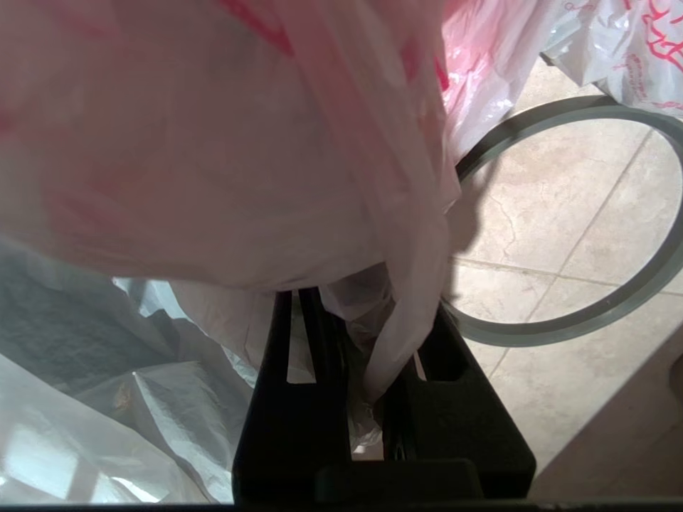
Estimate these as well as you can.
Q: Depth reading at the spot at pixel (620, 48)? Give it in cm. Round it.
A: 26 centimetres
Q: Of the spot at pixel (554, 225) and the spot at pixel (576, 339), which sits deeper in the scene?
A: The spot at pixel (576, 339)
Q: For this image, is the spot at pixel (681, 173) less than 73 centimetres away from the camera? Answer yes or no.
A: Yes
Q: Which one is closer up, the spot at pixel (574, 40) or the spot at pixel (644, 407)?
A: The spot at pixel (574, 40)
